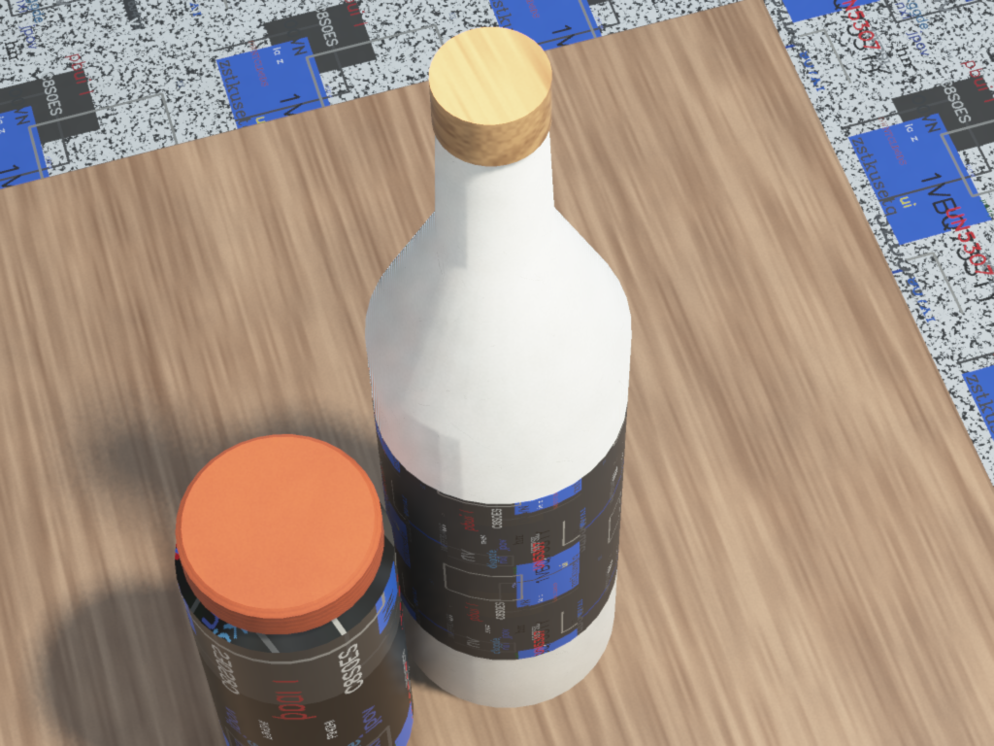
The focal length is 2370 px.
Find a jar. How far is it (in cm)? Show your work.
Location: (294, 596)
Endpoints: (185, 608), (398, 583)
Span in pixels = sqrt((398 - 185)^2 + (608 - 583)^2) = 214 px
Physical span: about 6.3 cm
Depth = focal length * physical span / span in pixels = 2370 * 6.3 / 214 = 69.8 cm
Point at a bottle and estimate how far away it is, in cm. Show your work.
Location: (500, 396)
Endpoints: (369, 367), (628, 367)
Span in pixels = 628 - 369 = 259 px
Physical span: about 7.3 cm
Depth = focal length * physical span / span in pixels = 2370 * 7.3 / 259 = 66.8 cm
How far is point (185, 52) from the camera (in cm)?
192.1
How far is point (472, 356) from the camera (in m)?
0.639
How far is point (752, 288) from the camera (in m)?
0.901
